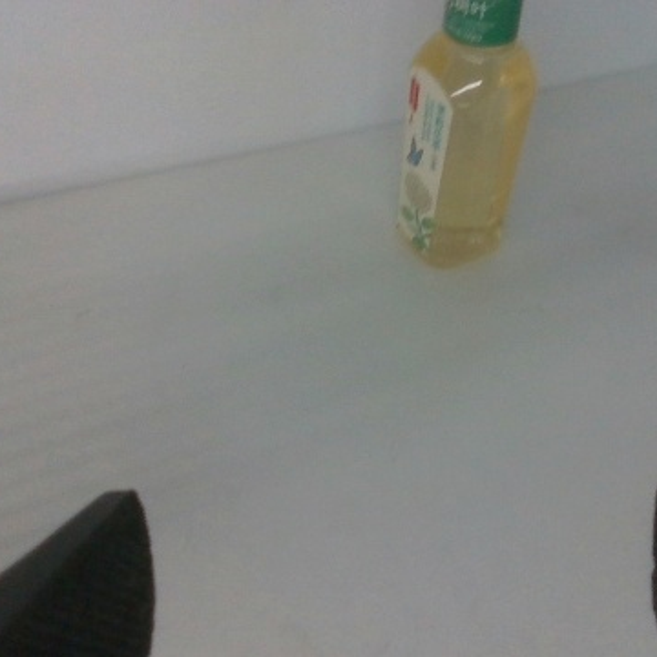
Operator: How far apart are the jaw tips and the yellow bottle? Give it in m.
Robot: approximately 0.371 m
